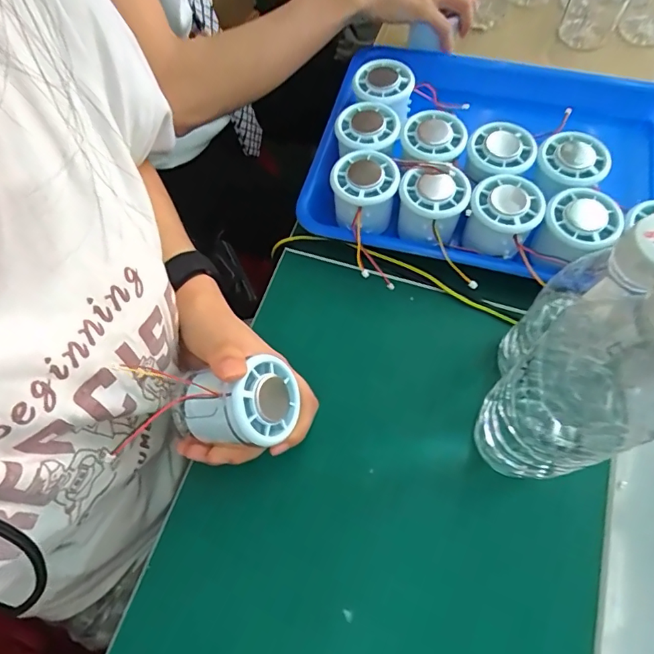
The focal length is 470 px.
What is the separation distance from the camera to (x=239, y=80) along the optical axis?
449 millimetres

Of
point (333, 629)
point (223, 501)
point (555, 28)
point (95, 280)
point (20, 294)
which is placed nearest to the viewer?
point (20, 294)

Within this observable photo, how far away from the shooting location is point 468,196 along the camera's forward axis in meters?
0.368

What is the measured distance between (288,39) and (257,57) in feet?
0.111

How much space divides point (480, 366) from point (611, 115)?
0.299 metres

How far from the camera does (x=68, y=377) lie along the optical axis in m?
0.246

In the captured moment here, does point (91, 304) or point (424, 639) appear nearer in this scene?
point (91, 304)

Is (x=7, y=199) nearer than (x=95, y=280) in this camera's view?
Yes

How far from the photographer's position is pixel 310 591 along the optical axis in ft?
1.403

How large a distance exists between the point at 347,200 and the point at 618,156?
13.11 inches

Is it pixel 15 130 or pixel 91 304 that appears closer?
pixel 15 130

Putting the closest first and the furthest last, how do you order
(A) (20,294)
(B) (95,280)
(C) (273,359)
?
(A) (20,294) → (B) (95,280) → (C) (273,359)

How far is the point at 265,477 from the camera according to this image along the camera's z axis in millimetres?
451

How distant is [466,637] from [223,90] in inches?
20.12

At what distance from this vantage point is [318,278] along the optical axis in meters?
0.428

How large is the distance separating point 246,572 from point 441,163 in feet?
1.338

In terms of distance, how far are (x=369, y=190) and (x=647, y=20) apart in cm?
39.0

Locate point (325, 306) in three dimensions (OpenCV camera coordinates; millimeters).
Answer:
(-1, -18, 422)

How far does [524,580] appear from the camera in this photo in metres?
0.337

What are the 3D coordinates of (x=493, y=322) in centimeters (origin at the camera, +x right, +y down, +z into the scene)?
(13.8, -0.4, 39.4)

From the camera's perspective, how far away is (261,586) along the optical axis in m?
0.446

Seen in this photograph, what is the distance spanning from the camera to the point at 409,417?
0.380 metres

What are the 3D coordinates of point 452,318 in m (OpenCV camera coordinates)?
(0.105, -0.008, 0.398)
